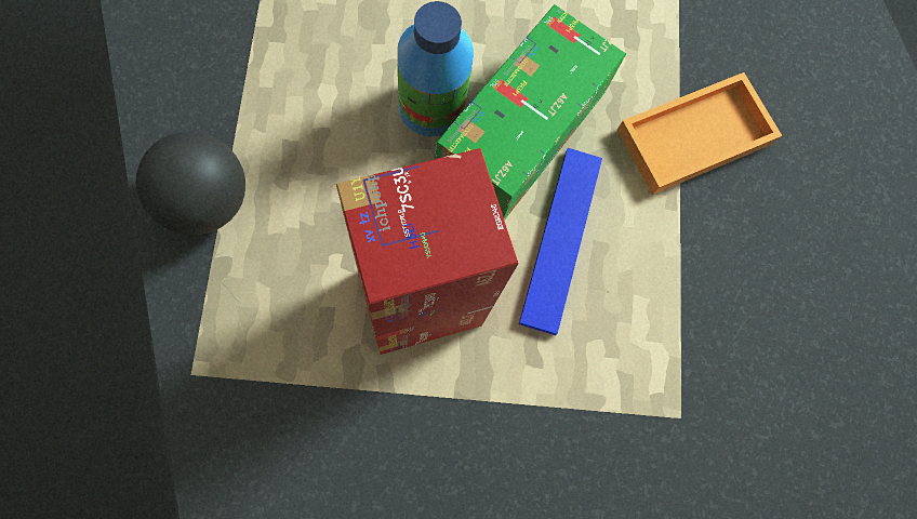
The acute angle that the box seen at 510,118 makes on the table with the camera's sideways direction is 53°.
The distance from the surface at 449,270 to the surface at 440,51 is 7.0in.
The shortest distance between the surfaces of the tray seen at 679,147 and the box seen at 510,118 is 1.0in.
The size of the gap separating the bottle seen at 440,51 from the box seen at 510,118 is 0.4in.
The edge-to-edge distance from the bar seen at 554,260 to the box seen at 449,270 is 1.0in.
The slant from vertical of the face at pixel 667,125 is 90°.
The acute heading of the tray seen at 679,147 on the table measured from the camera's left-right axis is 24°.
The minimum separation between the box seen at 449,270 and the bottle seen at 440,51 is 3.5in.
